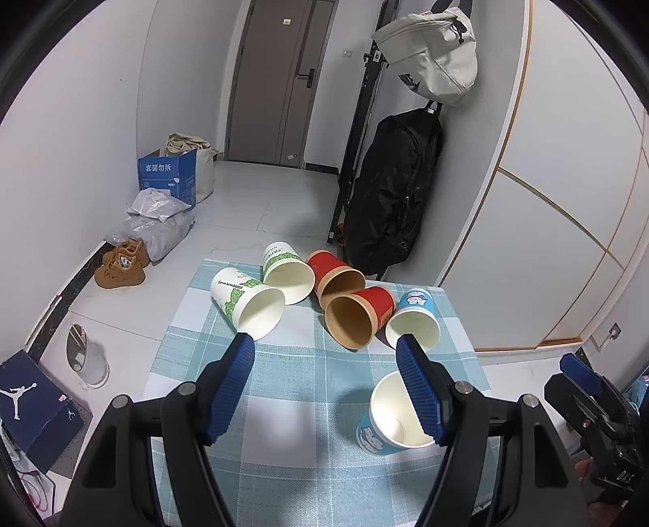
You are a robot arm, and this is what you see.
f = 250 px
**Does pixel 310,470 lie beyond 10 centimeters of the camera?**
yes

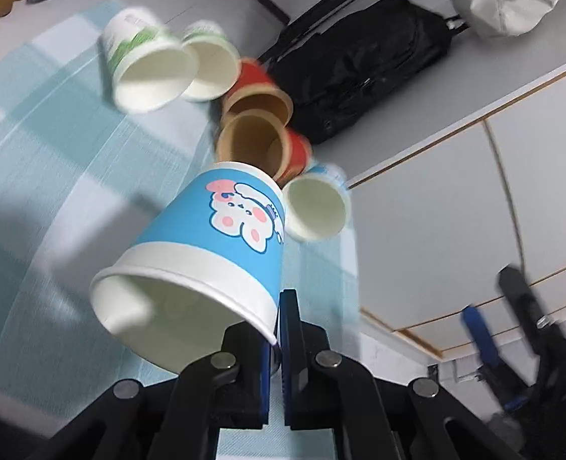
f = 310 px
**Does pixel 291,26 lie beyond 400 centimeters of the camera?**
no

